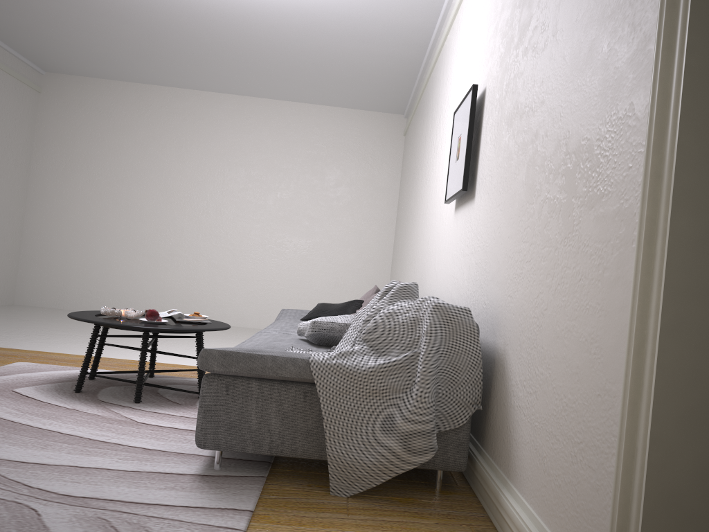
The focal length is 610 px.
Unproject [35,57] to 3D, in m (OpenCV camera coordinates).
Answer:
(-4.38, -2.67, 7.82)

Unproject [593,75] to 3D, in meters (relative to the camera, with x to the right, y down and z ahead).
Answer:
(0.61, -0.54, 1.74)

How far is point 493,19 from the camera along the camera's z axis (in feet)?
10.7

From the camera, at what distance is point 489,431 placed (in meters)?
2.45

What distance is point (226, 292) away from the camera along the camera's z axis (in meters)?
8.52

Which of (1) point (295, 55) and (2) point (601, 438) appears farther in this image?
(1) point (295, 55)

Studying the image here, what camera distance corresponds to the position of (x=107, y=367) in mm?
4409

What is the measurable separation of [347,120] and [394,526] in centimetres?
723

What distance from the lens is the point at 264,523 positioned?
6.53 feet

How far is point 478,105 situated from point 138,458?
2443mm

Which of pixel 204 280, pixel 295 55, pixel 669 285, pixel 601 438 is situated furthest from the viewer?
pixel 204 280

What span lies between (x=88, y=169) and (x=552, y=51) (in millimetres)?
7817

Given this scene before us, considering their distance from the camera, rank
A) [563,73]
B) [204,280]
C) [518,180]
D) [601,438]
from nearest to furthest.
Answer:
[601,438] < [563,73] < [518,180] < [204,280]

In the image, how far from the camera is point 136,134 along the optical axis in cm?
849

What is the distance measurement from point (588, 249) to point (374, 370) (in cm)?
101

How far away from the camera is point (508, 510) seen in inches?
77.8

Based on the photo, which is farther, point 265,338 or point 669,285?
point 265,338

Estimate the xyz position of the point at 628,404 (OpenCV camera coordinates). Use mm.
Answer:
(518, 287, 1275)

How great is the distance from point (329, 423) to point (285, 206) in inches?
257

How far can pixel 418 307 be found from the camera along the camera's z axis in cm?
248

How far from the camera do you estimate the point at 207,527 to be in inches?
74.2

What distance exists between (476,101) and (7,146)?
22.8 ft

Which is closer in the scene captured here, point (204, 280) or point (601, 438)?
point (601, 438)
